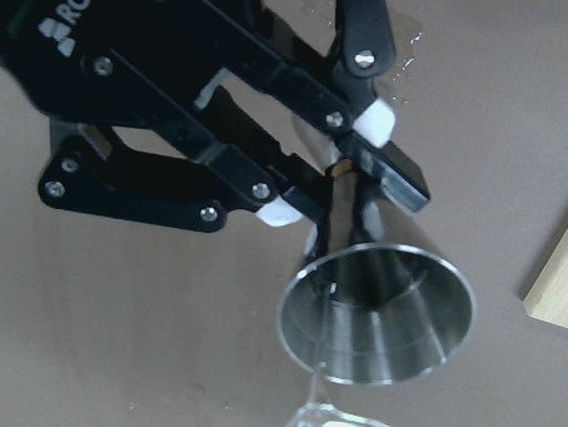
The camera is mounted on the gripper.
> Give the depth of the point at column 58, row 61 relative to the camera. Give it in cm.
About 15.7 cm from the camera.
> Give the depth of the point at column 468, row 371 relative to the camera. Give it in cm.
About 45.2 cm from the camera.
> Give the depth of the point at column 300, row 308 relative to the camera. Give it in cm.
About 15.1 cm from the camera.
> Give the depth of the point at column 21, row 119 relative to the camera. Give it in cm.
About 40.3 cm from the camera.
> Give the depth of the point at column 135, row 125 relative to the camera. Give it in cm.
About 16.7 cm from the camera.
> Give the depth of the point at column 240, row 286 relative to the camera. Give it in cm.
About 44.4 cm from the camera.
